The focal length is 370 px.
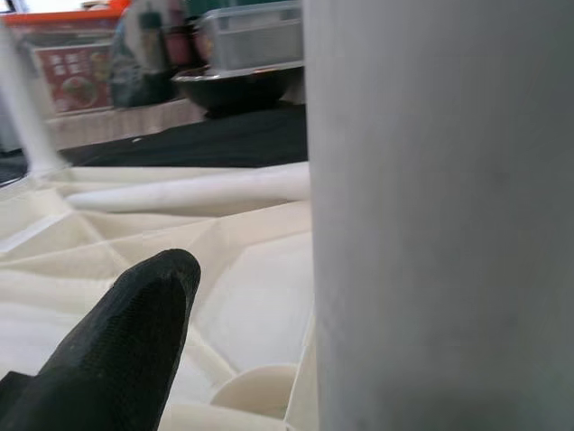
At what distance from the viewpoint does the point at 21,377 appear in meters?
0.06

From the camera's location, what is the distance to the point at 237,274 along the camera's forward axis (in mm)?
340

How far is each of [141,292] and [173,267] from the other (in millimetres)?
13

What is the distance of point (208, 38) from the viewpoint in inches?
36.92

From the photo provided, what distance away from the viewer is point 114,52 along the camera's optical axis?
1.06 metres

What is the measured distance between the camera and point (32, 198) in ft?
1.60

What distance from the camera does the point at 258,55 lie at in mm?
910

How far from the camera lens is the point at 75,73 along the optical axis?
1048 mm

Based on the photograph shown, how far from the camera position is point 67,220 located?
1.467ft

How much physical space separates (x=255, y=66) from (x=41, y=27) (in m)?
0.60

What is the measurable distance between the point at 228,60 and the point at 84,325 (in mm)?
932

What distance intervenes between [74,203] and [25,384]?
19.40 inches

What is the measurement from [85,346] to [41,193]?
525 mm

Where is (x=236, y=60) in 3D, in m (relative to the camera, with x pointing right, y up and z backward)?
(-0.123, 0.380, -0.906)

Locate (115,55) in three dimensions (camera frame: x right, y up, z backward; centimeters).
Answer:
(-49.5, 46.2, -106.4)

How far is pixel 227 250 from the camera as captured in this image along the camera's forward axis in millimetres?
369

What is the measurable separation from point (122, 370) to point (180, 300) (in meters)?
0.02

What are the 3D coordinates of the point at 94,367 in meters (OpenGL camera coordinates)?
(-0.032, -0.025, -0.062)
